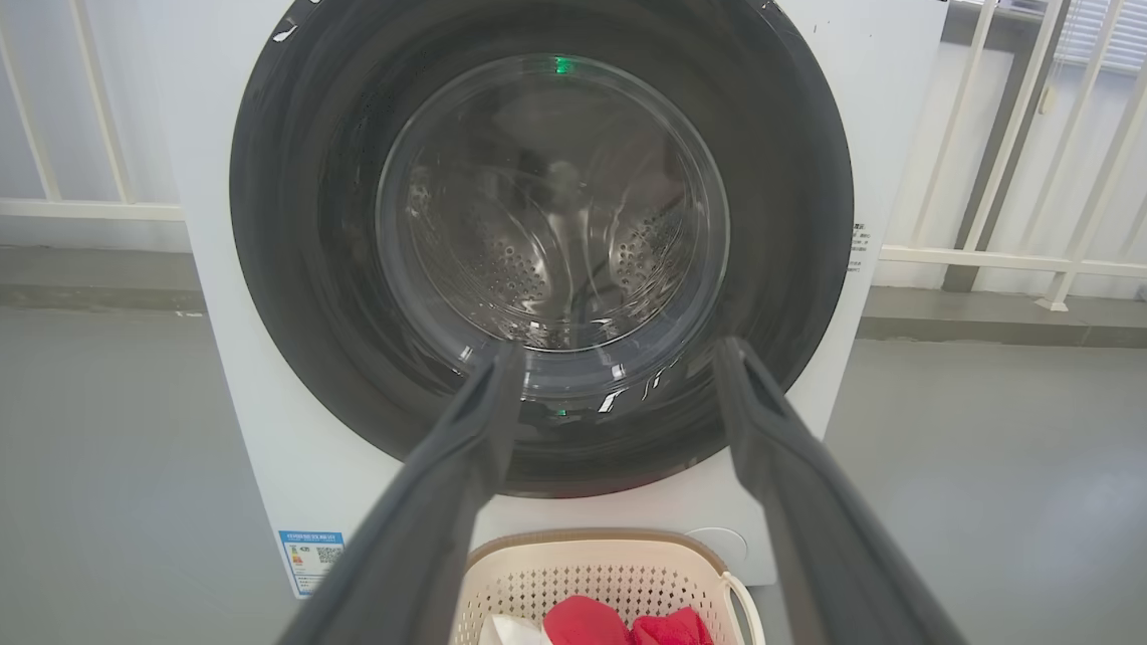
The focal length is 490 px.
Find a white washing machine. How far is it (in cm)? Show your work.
Pixel: (531, 126)
Edge pixels: (196, 258), (875, 258)
Apparent size = 875 - 196 = 679 px
Actual size ≈ 59.2 cm
Distance from the camera = focal length × actual size / apparent size = 490 × 59.2 / 679 = 42.7 cm
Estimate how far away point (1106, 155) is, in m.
1.256
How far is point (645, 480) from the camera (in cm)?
47.1
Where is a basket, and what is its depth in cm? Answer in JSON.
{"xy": [652, 573], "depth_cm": 53.8}
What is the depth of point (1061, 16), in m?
1.124
